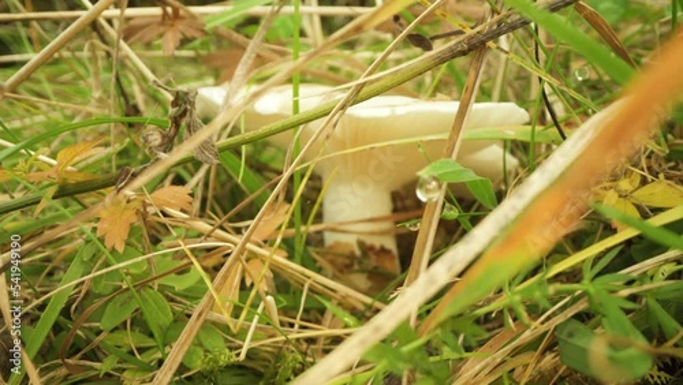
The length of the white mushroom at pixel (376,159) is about 100 millimetres.
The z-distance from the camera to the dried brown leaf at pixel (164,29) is 326 millimetres.
